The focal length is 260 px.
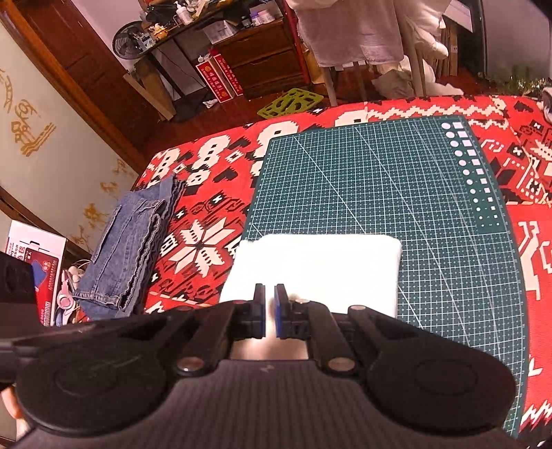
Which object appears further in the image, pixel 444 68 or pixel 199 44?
pixel 199 44

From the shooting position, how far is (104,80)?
1680 millimetres

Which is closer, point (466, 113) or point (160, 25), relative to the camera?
point (466, 113)

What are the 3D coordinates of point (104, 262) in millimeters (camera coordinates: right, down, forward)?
(-268, 59, 364)

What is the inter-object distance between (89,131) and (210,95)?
107.3 centimetres

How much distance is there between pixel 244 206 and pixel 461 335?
0.29 metres

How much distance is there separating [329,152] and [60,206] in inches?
58.55

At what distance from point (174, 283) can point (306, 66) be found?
1.46 meters

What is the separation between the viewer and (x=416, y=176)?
0.24 m

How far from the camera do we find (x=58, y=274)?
0.91 metres

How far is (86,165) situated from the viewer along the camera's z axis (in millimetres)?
1257

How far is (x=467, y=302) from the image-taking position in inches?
6.20

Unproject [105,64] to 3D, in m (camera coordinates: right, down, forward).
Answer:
(-1.477, -1.498, 1.659)

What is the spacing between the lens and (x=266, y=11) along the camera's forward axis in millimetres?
1103

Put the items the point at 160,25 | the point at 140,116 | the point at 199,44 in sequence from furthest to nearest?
the point at 140,116, the point at 199,44, the point at 160,25

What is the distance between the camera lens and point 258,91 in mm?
1604

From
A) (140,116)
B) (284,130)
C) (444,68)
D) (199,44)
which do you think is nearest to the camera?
(284,130)

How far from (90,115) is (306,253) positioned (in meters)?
1.66

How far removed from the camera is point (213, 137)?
18.82 inches

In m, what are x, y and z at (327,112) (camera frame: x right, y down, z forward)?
(0.099, -0.184, 0.376)

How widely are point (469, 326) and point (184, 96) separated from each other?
238.5cm

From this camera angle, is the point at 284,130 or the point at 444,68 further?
the point at 444,68

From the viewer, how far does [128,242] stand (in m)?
0.35
